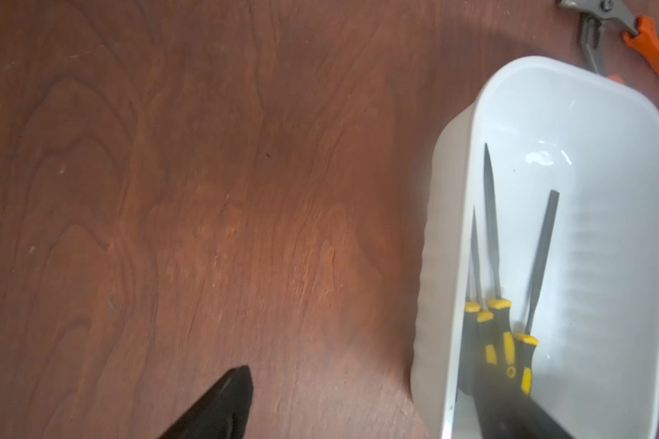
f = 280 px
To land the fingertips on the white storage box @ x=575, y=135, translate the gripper 18 cm right, 4 cm up and 18 cm forward.
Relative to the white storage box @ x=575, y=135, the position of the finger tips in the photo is lower.
